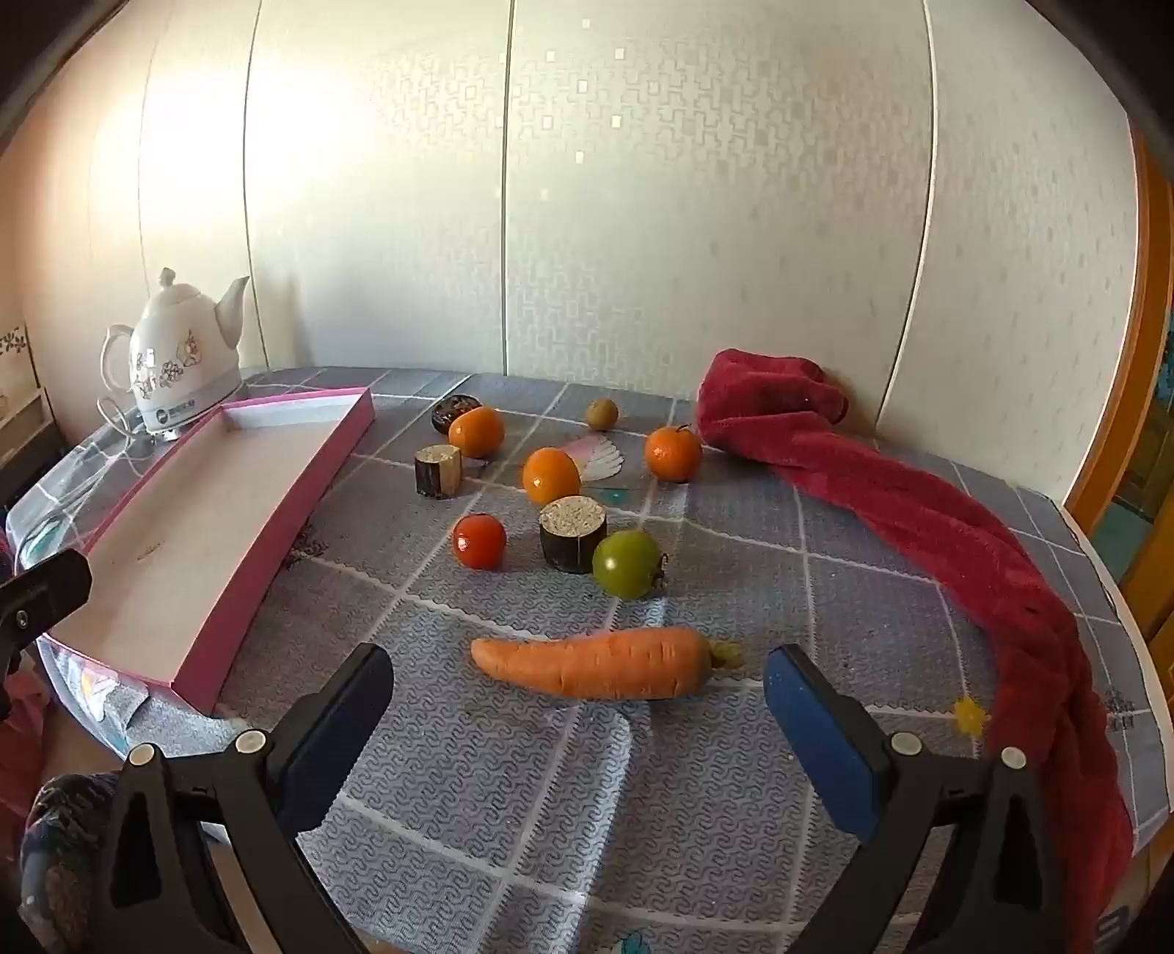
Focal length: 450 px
**Question:** Does the green tomato seen at (625, 564) measure wider than 0.02 meters across? True or false?
**Answer:** True

**Question:** Does the red tomato seen at (478, 534) measure wider than 0.01 meters across? True or false?
**Answer:** True

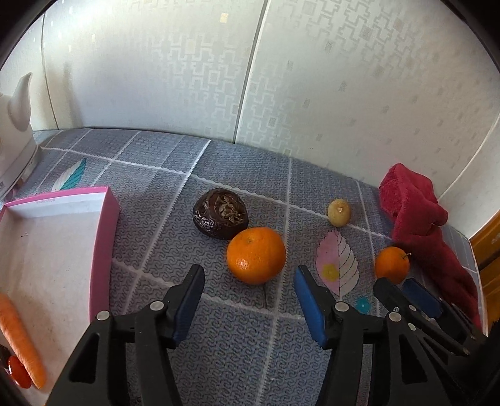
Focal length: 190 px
**Question:** Does the orange seen at (256, 253) measure wider than 0.08 meters across? True or false?
**Answer:** False

